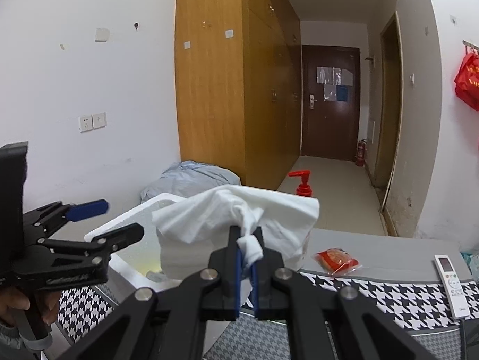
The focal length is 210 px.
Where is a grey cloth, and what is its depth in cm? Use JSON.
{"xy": [187, 178], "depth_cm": 147.4}
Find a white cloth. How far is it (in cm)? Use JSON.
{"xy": [201, 219], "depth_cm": 12.9}
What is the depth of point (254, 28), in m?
1.336
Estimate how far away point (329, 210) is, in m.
2.031
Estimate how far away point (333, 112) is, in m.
3.386
